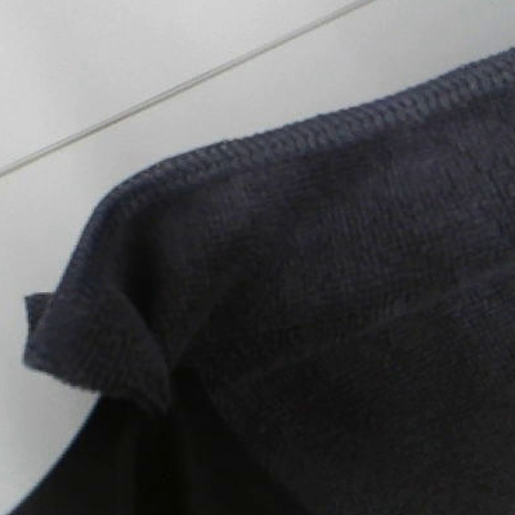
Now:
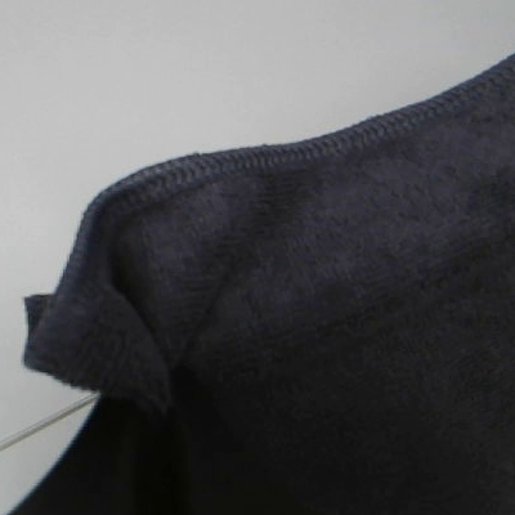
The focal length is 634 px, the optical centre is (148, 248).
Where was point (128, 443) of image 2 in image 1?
on the gripper
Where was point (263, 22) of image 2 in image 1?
out of view
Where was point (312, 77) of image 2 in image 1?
out of view
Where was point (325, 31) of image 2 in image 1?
out of view
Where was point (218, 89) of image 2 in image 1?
out of view
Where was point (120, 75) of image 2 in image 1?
out of view
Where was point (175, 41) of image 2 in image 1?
out of view
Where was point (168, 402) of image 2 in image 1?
on the gripper
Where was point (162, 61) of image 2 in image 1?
out of view
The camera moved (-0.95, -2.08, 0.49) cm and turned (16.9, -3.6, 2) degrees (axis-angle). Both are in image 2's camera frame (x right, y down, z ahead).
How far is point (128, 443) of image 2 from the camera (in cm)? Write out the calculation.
In image 1: it moves with the camera, so can't triangulate
Estimated depth ≈ 8.9 cm
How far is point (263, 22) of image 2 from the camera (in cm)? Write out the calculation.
In image 1: out of view, so can't triangulate
Estimated depth ≈ 43.2 cm
